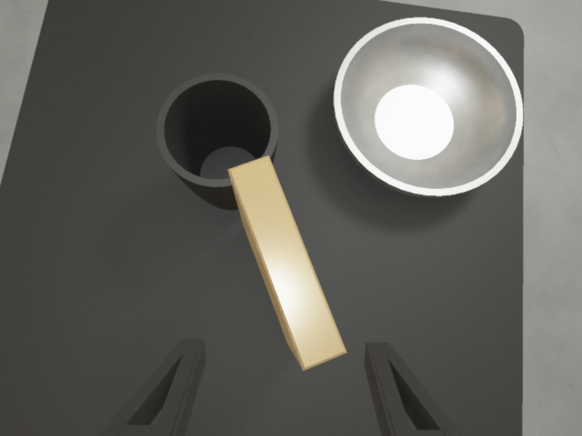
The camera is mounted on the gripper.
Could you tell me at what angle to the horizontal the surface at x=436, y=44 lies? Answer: 54°
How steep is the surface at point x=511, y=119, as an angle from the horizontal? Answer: 81°
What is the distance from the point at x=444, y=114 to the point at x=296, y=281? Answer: 18.0 cm
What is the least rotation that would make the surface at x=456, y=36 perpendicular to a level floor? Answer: 8°
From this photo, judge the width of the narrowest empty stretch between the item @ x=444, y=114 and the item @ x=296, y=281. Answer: 5.4 cm
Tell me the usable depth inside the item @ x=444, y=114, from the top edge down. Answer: 2.5 cm
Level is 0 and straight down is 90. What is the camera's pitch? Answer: 78°
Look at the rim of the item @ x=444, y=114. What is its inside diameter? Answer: 10.0 cm
